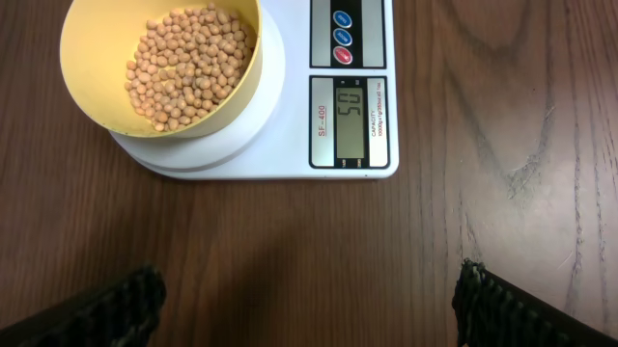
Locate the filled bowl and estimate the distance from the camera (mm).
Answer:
(90, 48), 190 mm

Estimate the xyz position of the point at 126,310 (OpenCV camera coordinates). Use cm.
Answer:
(-4.8, 3.6, 8.2)

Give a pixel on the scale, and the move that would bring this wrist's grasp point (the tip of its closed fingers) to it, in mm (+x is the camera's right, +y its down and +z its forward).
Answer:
(291, 145), offset (-13, -54, 119)

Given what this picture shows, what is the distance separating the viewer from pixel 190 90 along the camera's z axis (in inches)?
7.66

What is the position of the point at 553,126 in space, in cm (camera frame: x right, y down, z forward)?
(16.9, -3.3, 21.7)

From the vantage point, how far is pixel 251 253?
0.726 feet

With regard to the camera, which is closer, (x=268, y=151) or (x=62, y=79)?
(x=268, y=151)

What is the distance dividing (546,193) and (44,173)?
0.385 metres

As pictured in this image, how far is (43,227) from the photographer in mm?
250

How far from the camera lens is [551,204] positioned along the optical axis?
0.680ft

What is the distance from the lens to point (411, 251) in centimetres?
21.1

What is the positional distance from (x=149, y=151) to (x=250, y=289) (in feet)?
0.386

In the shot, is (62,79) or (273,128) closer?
(273,128)

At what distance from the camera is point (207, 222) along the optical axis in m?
0.230

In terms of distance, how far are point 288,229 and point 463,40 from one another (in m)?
0.194

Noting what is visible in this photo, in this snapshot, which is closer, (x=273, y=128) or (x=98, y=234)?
(x=273, y=128)

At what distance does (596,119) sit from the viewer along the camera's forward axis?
0.214m

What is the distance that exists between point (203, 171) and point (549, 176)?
0.783 ft

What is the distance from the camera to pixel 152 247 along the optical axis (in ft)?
0.761
